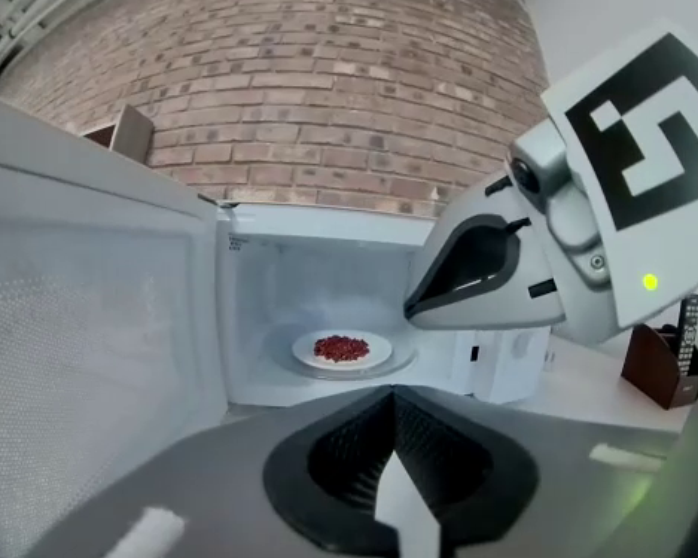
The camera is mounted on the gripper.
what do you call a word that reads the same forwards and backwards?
a palindrome
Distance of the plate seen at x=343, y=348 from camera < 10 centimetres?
Nope.
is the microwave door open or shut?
it's open
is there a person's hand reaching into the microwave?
no, there isn't
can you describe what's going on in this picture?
a white microwave sits in front of a brick wall, with a white plate of small red pieces inside it. a robot gripper is in the foreground, and another robot arm with a black and white marker reaches in from the right. there's also a dark holder with what looks like a remote off to the right.
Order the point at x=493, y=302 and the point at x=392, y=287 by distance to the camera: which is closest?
point at x=493, y=302
